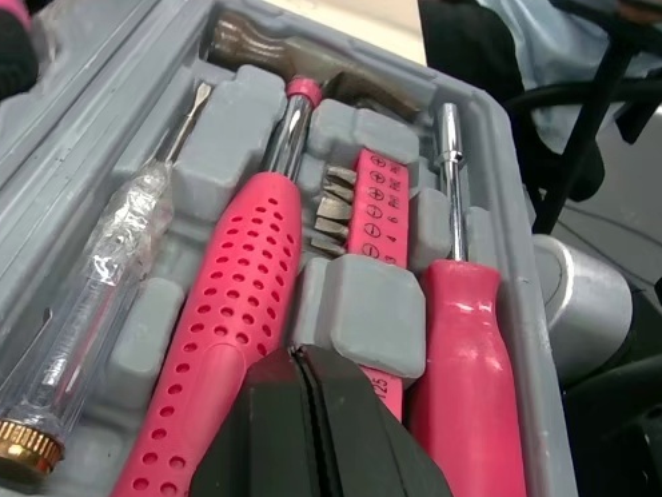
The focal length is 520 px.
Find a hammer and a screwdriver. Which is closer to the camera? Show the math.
Hammer: at (238, 44), depth ≈ 16.4 cm
Screwdriver: at (463, 422), depth ≈ 9.8 cm
Compare the depths: 9.8 < 16.4
Closer: screwdriver
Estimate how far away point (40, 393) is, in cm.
8.3
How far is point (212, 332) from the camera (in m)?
0.10
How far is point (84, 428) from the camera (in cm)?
8.8
